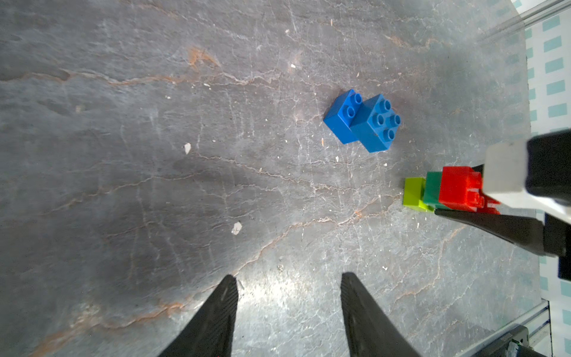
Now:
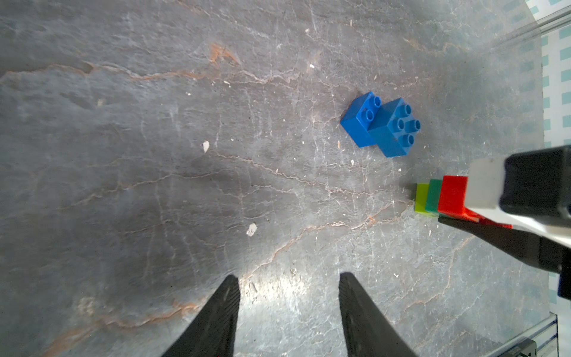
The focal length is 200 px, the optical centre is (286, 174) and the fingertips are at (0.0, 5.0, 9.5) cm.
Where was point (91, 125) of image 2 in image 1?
[70, 131]
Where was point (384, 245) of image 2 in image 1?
[372, 239]
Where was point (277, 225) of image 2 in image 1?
[262, 223]
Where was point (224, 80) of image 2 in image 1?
[203, 82]
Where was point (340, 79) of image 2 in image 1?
[322, 77]
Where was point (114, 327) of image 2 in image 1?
[99, 328]
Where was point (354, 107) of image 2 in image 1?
[337, 105]
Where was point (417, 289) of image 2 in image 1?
[406, 281]
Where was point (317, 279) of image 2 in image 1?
[304, 274]
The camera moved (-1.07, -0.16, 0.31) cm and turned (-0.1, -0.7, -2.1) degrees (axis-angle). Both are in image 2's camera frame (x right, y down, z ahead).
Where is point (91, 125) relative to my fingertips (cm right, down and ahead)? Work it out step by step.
Same point in image 1: (70, 131)
Lens distortion: small
Without the rotation = (70, 131) rotated by (0.1, 0.7, 2.1) degrees = (77, 123)
Shift in x = 77 - 91 = -14 px
Pixels from centre = 77 - 286 = -209 px
Depth = (focal length × move right - pixels from centre × move ahead) / shift = (200 × (-1.07) - (-209) × 0.31) / (-14) = (-214 - (-64.79)) / (-14) = -149.21 / (-14) = 10.7 cm
Right of the camera = (x - centre x) × depth / focal length = (91 - 286) × 10.7 / 200 = -10.4 cm
Down from the camera = (y - centre y) × depth / focal length = (125 - 174) × 10.7 / 200 = -2.6 cm
Offset = (right, down, depth) - fingertips = (-10.4, -2.6, 10.7) - (0.0, 5.0, 9.5) = (-10.4, -7.6, 1.2) cm
Between the fingers? no
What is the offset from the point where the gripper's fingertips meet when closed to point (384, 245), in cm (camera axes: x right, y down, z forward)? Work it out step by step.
Same point in image 1: (372, 239)
Lens distortion: small
Without the rotation = (372, 239) rotated by (0.1, 0.7, 2.1) degrees = (372, 242)
Shift in x = 372 - 384 = -12 px
Pixels from centre = 372 - 286 = 86 px
Depth = (focal length × move right - pixels from centre × move ahead) / shift = (200 × (-1.07) - 86 × 0.31) / (-12) = (-214 - 26.66) / (-12) = -240.66 / (-12) = 20.1 cm
Right of the camera ≈ 9.9 cm
Down from the camera ≈ 6.7 cm
Offset = (right, down, depth) - fingertips = (9.9, 6.7, 20.1) - (0.0, 5.0, 9.5) = (9.9, 1.7, 10.6) cm
Between the fingers? no
